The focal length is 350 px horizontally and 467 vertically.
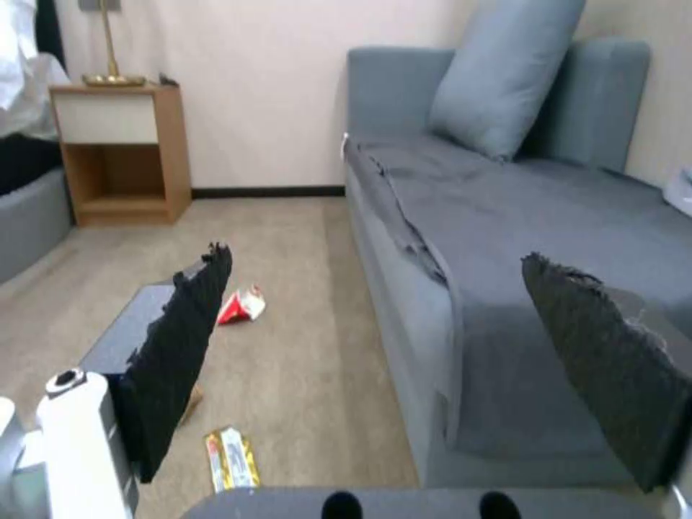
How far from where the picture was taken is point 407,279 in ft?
1.86

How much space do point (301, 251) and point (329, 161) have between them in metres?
0.64

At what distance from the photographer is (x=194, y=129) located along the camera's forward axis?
176.0cm

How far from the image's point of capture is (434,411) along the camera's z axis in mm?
538

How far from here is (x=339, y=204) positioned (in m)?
1.82

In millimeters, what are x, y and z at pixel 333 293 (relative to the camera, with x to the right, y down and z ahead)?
(-44, 76, 1130)

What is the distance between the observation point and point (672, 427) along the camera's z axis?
69 millimetres

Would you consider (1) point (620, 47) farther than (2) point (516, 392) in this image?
Yes

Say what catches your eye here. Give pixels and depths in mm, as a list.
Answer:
- packet [241, 306]: 1004 mm

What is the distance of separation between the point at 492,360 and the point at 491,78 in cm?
96.4

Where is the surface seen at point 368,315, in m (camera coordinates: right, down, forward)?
(0.064, 0.120, 1.040)

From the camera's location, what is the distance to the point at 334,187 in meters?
1.92

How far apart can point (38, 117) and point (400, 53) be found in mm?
1500

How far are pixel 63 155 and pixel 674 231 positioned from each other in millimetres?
1939

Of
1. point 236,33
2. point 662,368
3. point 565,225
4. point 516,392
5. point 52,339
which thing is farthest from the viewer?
point 236,33

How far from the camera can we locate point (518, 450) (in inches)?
19.27

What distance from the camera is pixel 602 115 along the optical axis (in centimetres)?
100.1

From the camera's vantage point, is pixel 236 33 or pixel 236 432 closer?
pixel 236 432
